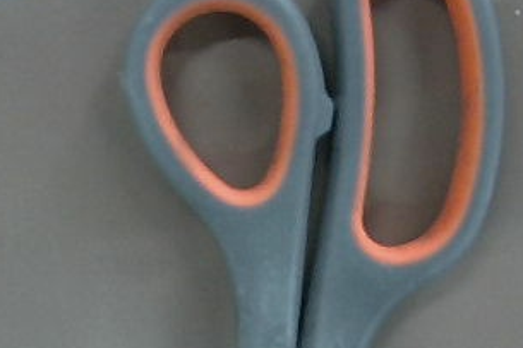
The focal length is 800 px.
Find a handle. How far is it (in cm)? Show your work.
Location: (364, 275)
Edge pixels: (332, 173), (491, 190)
Apparent span = √((491 − 332)² + (190 − 173)²) = 160 px
Actual span ≈ 3.5 cm
Depth = focal length × actual span ÷ apparent span = 800 × 3.5 ÷ 160 = 17.5 cm
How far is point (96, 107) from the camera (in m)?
0.172
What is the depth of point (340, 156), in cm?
16.8
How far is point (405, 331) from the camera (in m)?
0.177
